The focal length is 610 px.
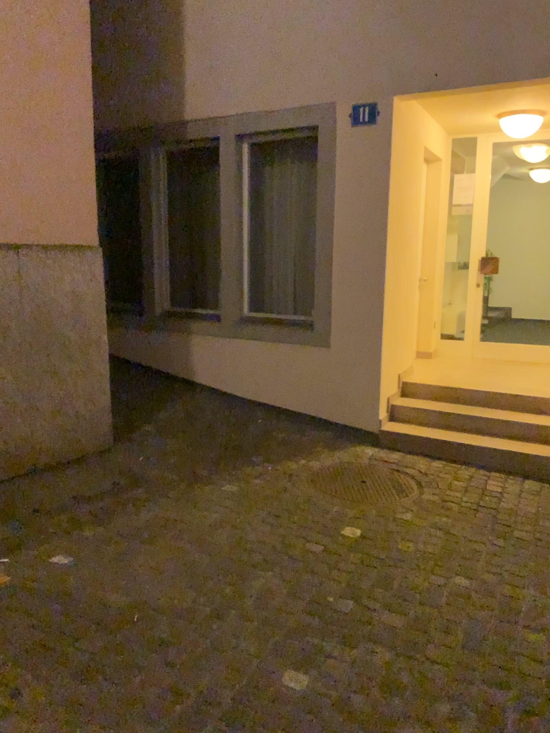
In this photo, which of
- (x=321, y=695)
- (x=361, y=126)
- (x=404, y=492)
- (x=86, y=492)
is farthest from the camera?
(x=361, y=126)

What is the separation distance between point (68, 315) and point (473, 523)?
2.77 metres

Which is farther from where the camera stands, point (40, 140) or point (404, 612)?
point (40, 140)

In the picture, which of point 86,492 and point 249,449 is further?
point 249,449

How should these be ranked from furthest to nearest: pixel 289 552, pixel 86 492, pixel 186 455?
pixel 186 455 → pixel 86 492 → pixel 289 552

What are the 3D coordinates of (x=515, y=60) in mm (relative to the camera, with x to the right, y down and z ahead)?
(1600, -1975, 4031)

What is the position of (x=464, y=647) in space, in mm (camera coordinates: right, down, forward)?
(712, 1082, 2281)

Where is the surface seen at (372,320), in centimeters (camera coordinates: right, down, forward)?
(76, -29, 472)

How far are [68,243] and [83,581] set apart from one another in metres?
2.24

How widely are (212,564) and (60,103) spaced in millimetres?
2918

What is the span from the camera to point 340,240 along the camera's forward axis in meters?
4.76

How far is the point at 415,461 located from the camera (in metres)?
4.30

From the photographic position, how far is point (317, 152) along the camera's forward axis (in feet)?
15.8

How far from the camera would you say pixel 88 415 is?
4.20m

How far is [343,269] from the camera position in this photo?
4.79 metres

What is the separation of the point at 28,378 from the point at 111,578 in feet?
5.50

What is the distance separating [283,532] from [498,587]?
1038 mm

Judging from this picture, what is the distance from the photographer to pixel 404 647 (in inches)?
88.9

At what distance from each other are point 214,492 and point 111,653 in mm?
1525

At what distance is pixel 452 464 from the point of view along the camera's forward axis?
168 inches

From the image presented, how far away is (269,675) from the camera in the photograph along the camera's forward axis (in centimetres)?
207

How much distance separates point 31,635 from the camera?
2.15 metres

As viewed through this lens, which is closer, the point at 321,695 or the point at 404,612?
the point at 321,695
